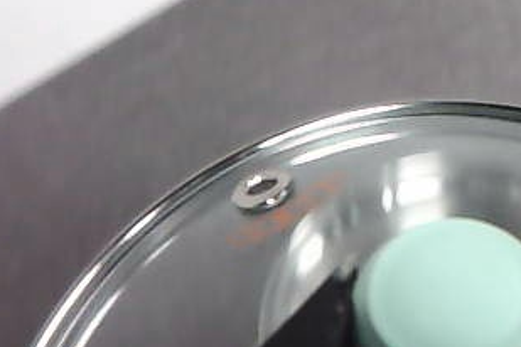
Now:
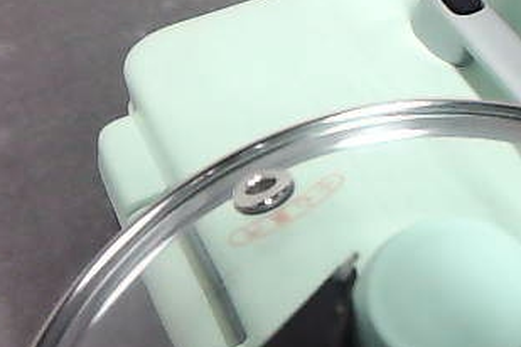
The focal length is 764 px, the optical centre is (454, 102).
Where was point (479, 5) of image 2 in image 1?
out of view
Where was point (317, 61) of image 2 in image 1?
out of view
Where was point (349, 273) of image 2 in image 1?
on the gripper
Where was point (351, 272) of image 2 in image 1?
on the gripper
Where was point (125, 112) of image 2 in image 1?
out of view
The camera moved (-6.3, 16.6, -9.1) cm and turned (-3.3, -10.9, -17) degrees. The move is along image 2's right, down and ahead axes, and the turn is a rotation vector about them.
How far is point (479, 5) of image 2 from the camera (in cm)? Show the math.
Same point in image 1: out of view, so can't triangulate
Estimated depth ≈ 35.2 cm
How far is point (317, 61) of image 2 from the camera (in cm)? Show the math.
Same point in image 1: out of view, so can't triangulate
Estimated depth ≈ 37.6 cm
